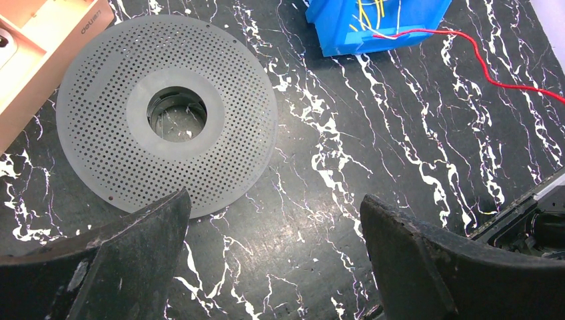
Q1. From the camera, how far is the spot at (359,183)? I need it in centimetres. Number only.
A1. 39.1

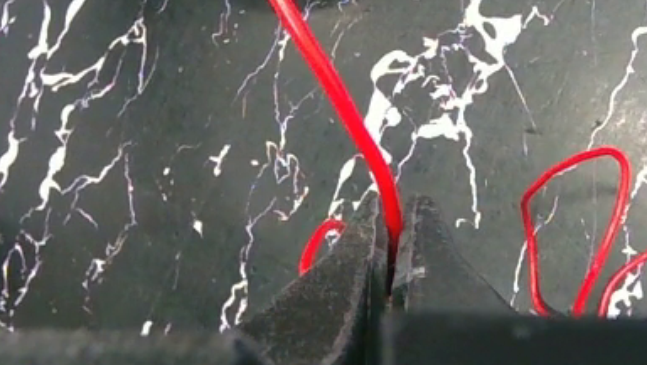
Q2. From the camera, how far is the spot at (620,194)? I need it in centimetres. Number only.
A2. 28.9

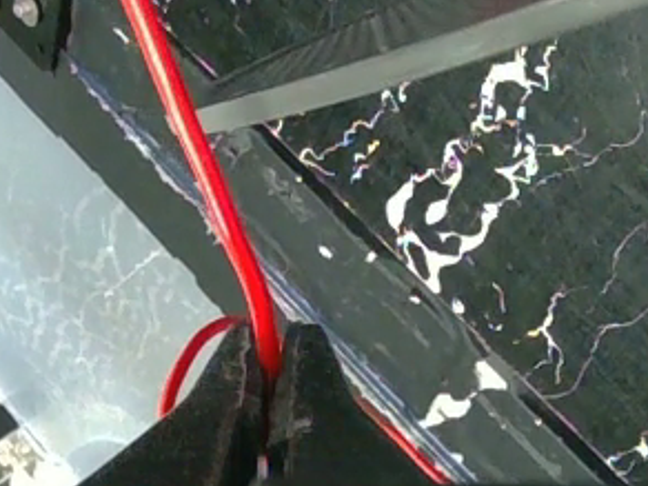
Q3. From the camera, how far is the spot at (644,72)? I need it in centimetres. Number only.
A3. 29.4

